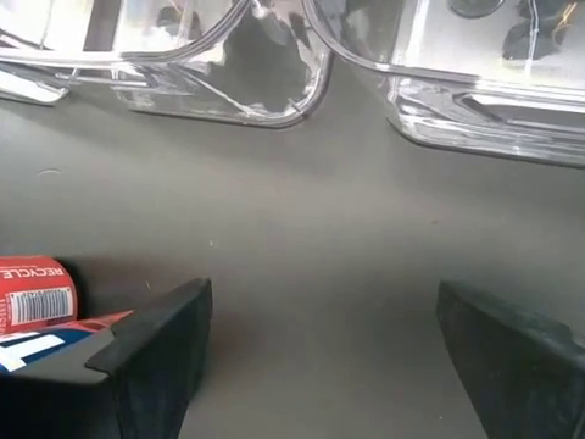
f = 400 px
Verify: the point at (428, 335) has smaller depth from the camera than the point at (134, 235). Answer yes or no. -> Yes.
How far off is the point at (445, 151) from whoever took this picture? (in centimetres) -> 19.5 centimetres.
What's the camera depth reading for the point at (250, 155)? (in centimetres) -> 22.8 centimetres.
